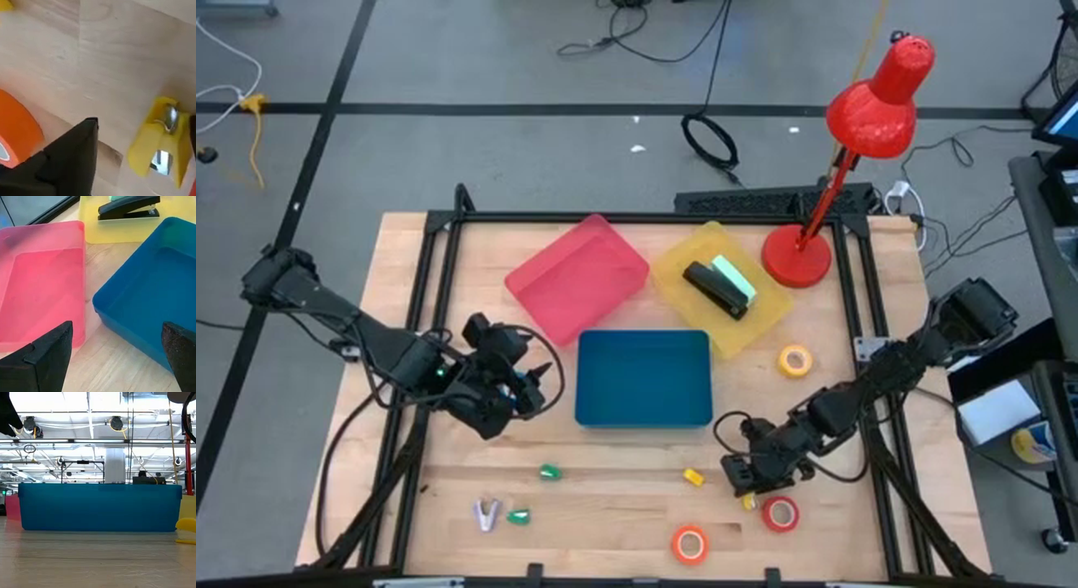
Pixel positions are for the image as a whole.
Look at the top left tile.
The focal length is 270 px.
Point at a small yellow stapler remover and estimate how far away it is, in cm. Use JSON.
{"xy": [161, 147], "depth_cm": 10.1}
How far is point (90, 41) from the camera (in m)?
0.11
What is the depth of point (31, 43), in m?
0.13
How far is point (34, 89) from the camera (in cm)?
15.8
